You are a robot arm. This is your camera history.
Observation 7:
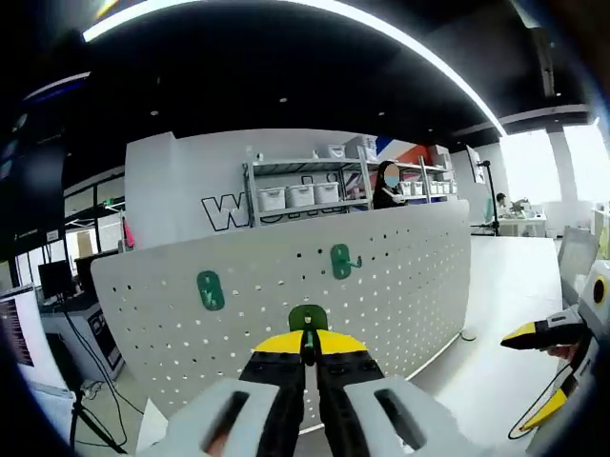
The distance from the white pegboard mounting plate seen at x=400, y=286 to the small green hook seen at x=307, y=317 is 0.22 m.
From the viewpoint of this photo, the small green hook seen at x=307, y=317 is 0.12 m away.
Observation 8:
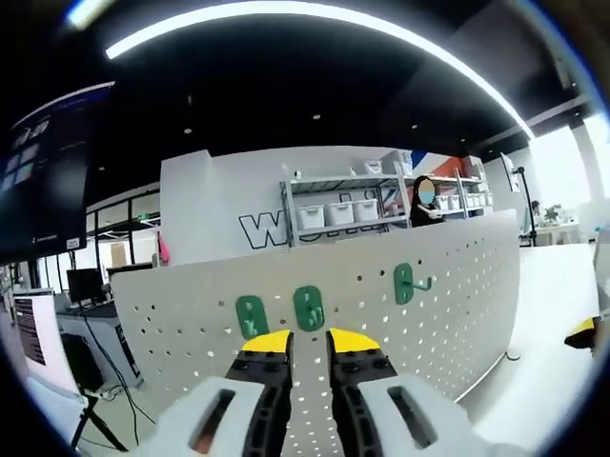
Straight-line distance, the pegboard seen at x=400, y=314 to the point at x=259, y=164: 2.84 m.
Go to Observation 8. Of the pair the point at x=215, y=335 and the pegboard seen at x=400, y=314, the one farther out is the pegboard seen at x=400, y=314.
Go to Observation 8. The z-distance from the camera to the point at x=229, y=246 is 2.51 m.
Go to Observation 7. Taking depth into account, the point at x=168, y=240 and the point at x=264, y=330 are 2.59 m apart.
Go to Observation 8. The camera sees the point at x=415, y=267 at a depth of 0.20 m.
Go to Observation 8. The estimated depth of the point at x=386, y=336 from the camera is 0.19 m.
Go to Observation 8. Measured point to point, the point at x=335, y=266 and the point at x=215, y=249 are 2.57 m apart.
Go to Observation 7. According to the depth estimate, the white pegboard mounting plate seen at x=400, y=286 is 0.28 m from the camera.
